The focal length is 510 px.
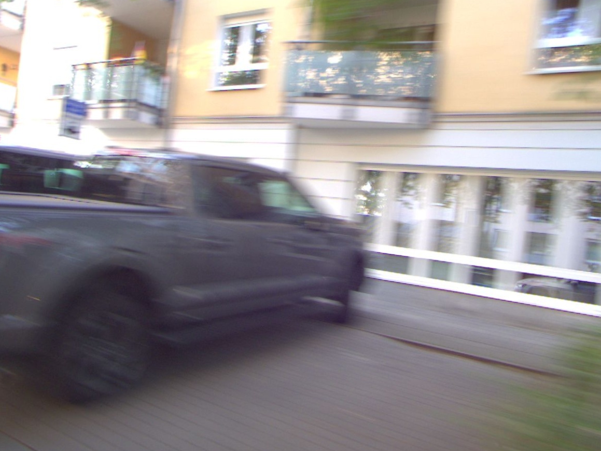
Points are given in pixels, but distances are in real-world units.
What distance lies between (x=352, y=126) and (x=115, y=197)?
541cm

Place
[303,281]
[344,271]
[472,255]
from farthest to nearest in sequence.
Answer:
[472,255]
[344,271]
[303,281]

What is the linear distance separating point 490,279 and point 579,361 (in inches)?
188

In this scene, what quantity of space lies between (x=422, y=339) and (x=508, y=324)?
85.0 inches

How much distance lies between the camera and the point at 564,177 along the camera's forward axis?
7612 mm

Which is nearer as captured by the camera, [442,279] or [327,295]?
[327,295]

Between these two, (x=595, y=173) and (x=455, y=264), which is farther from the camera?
(x=455, y=264)

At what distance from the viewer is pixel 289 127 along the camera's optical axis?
1043 cm

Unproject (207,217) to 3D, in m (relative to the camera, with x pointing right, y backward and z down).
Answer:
(-0.83, -4.62, -0.07)

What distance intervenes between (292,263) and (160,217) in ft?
5.95

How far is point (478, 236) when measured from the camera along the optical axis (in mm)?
8383

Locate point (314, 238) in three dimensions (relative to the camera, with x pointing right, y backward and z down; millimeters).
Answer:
(167, -5895, 153)

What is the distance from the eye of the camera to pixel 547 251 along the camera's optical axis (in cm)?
768

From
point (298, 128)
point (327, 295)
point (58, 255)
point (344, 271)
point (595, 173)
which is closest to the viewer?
point (58, 255)

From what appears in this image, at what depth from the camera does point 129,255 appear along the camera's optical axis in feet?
12.9

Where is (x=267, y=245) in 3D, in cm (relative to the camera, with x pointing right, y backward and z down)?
(-33, -523, 20)

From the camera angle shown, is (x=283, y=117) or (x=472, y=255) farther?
(x=283, y=117)

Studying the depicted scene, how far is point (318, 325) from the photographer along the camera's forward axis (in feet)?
22.1

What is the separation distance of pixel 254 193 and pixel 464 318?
14.6ft

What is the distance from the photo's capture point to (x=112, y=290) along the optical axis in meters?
4.37

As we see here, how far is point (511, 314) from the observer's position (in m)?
7.73

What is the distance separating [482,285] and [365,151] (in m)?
3.11

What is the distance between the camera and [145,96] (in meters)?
12.1
